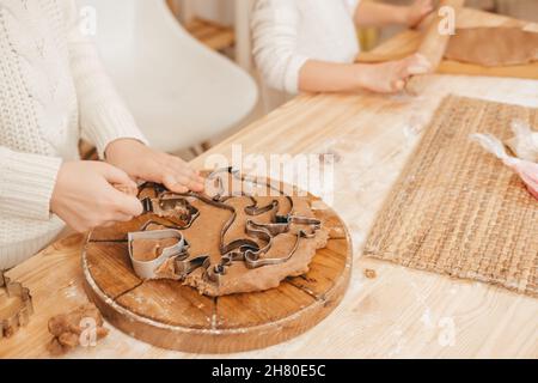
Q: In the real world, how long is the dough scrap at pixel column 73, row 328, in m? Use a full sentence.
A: End to end, the dough scrap at pixel column 73, row 328 spans about 0.071 meters.
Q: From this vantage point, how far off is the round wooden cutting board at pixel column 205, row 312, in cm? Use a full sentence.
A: The camera is separated from the round wooden cutting board at pixel column 205, row 312 by 114.1 centimeters.
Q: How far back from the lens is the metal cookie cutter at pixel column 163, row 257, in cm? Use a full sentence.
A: Relative to the camera, the metal cookie cutter at pixel column 163, row 257 sits at a depth of 117.7 centimeters.
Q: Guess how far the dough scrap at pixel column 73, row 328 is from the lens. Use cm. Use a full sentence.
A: Looking through the camera, the dough scrap at pixel column 73, row 328 is about 113.8 centimeters away.
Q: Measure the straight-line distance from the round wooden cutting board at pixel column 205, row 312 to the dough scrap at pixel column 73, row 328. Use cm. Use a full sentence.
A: The round wooden cutting board at pixel column 205, row 312 and the dough scrap at pixel column 73, row 328 sit about 15.0 centimeters from each other.
